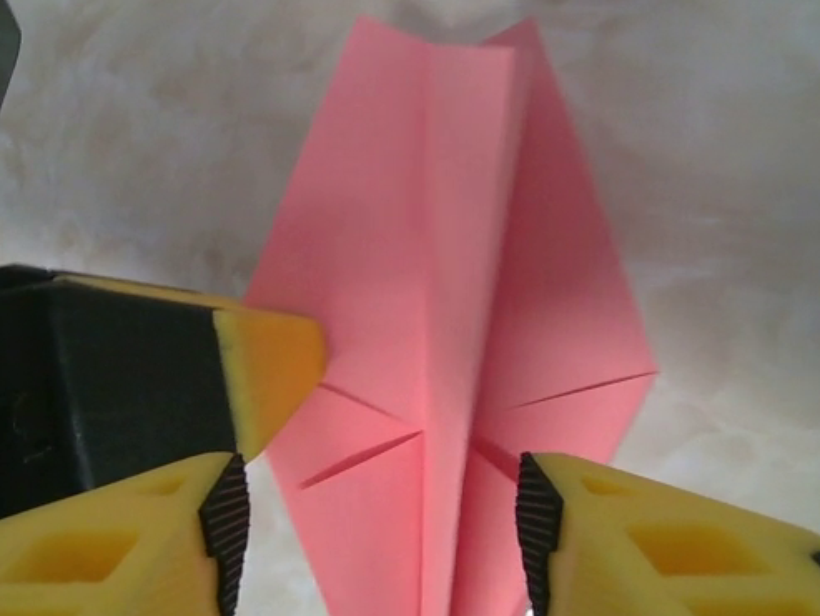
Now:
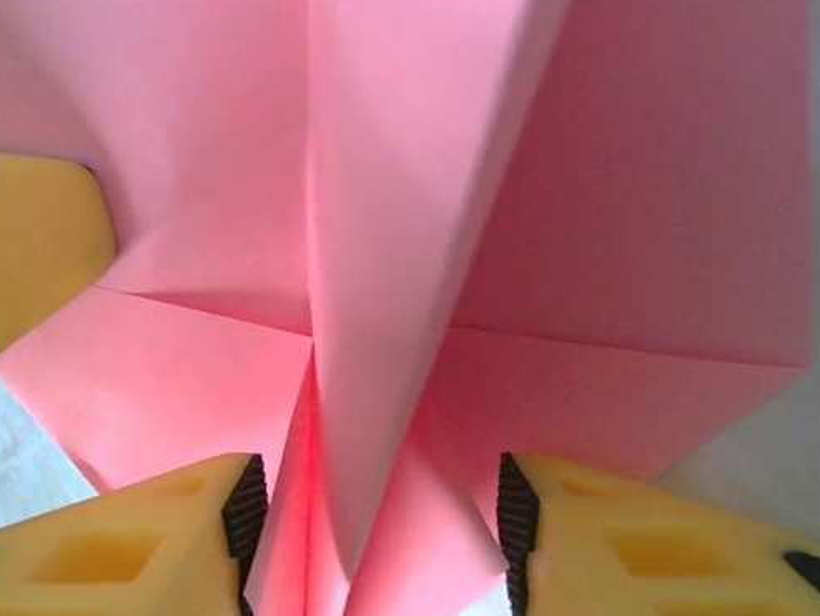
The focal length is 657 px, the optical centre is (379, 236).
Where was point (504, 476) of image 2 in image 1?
on the gripper
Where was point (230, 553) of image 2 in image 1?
on the gripper
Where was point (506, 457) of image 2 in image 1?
on the gripper
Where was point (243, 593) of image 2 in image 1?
on the gripper
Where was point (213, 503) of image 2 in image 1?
on the gripper
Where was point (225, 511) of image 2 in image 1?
on the gripper
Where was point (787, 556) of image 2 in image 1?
on the gripper
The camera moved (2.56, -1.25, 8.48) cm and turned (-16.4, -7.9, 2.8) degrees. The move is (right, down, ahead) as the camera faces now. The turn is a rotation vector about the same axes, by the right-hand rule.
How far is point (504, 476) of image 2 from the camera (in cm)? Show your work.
Same point in image 1: it moves with the camera, so can't triangulate
Estimated depth ≈ 8.8 cm
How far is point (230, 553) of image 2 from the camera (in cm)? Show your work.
Same point in image 1: it moves with the camera, so can't triangulate
Estimated depth ≈ 7.8 cm
